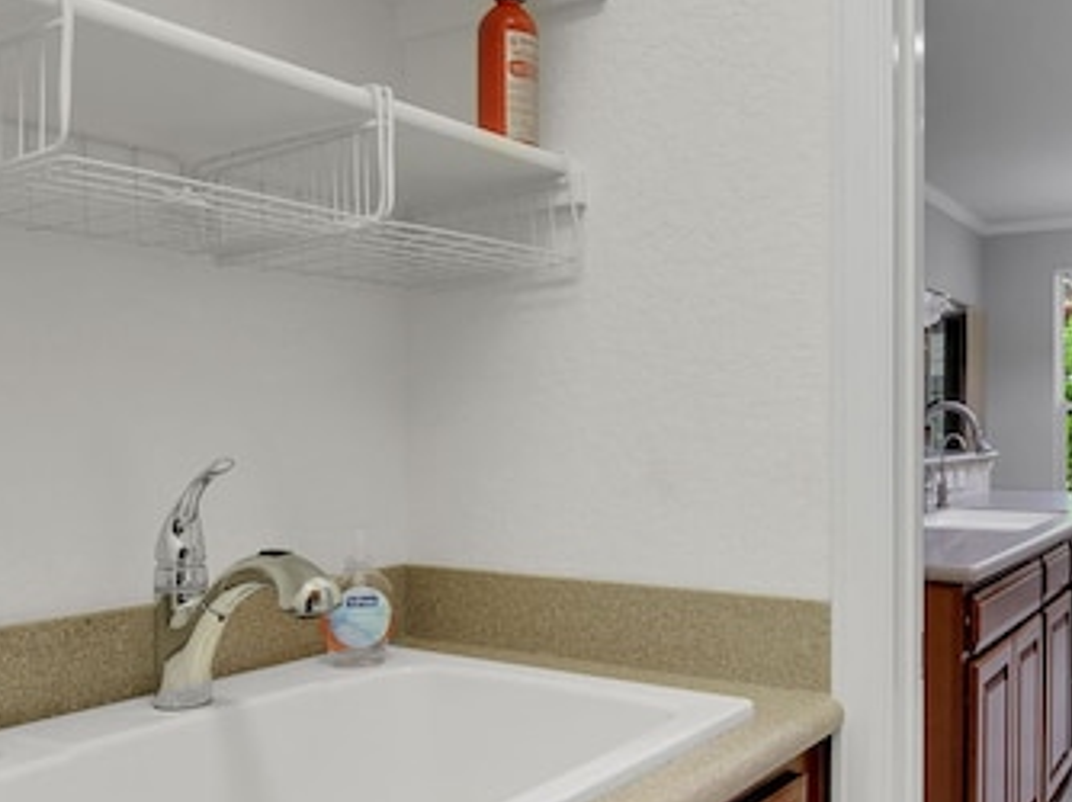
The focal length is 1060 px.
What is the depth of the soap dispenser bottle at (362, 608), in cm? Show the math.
Edges: (366, 543), (326, 654)
True span ≈ 13.9 cm
Span in pixels = √((366 − 326)² + (654 − 543)²) = 118 px
Depth = focal length × true span / span in pixels = 1060 × 13.9 / 118 = 124.9 cm
